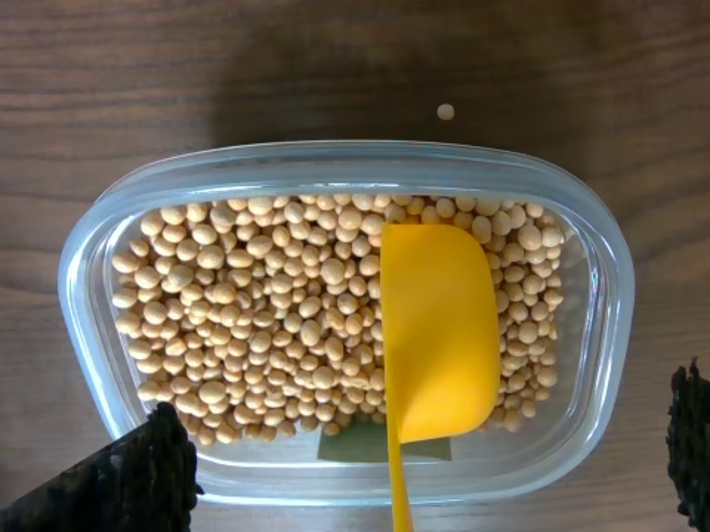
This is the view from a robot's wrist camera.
Input: How far ahead of the fingertips is the yellow plastic long-handled scoop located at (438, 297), measured along the gripper's pointing direction (inches)?
Output: 1.8 inches
Input: How far must the end effector travel sideways and vertically to aim directly at the yellow plastic long-handled scoop (inches)?
Output: right: 0.3 inches and up: 0.3 inches
